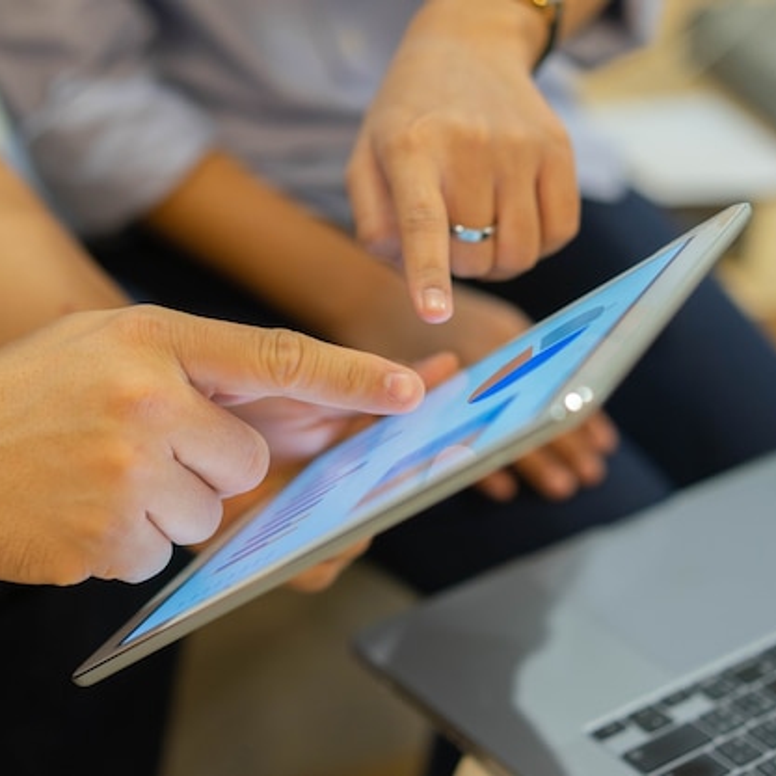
- Tell me the distance from the viewpoint to the tablet at (432, 445). Report lengths in mm.
= 606
